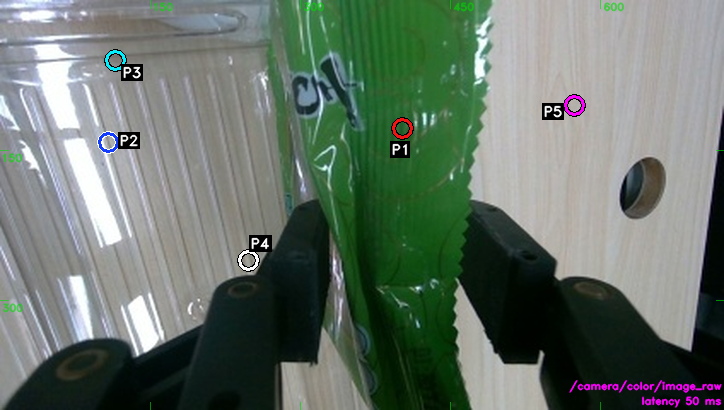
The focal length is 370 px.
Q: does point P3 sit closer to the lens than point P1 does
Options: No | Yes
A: No
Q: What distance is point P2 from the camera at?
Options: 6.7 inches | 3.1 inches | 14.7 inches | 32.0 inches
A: 6.7 inches
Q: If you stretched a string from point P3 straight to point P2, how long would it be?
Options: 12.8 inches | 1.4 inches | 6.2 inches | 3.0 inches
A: 1.4 inches
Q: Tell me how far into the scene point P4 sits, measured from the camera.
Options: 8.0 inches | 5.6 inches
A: 8.0 inches
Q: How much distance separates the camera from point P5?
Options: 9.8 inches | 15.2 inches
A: 9.8 inches
